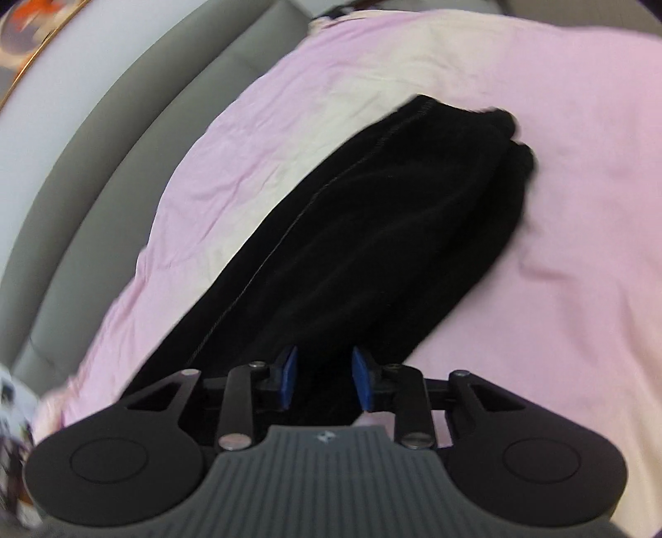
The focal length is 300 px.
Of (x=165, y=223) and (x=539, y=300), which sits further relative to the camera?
(x=165, y=223)

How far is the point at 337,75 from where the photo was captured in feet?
1.377

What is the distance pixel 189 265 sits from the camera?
44.0 cm

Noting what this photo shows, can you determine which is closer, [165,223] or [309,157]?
[309,157]

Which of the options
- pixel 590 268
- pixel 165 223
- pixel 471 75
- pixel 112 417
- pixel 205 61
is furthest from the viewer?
pixel 205 61

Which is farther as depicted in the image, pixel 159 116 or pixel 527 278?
pixel 159 116

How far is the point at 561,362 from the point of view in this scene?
109 mm

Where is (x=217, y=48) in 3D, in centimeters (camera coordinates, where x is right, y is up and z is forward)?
(-36.2, 77.3, 76.8)

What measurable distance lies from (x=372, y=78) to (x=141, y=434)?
448 mm

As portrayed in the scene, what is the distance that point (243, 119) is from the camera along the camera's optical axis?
1.776 feet

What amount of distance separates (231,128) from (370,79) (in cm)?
31.9

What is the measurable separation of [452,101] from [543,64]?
118 millimetres

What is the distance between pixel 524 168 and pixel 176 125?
94.3 cm

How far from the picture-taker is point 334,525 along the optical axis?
37mm

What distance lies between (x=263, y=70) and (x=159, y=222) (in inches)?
23.26

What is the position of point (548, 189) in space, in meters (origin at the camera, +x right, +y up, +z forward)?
(0.148, 0.061, 0.161)

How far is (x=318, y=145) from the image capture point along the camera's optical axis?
33.9cm

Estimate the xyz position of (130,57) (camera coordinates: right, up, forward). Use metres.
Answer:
(-0.733, 0.839, 0.757)

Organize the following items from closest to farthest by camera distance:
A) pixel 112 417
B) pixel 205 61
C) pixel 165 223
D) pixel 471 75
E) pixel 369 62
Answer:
1. pixel 112 417
2. pixel 471 75
3. pixel 369 62
4. pixel 165 223
5. pixel 205 61

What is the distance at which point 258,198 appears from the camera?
0.380 metres

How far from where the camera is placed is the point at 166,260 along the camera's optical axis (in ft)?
1.732

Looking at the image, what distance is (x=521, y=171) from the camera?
16.8cm

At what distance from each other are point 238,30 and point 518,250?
1113mm
